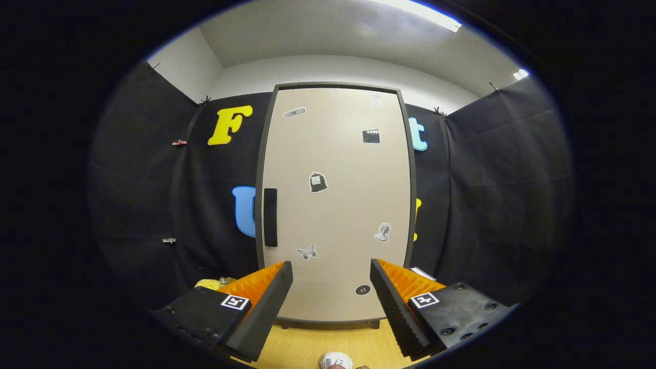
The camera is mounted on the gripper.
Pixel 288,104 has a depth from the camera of 38 cm.
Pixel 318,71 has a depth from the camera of 94 cm.
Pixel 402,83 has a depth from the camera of 99 cm.
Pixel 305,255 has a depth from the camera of 36 cm.
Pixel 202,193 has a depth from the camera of 74 cm.
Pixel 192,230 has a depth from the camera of 69 cm.
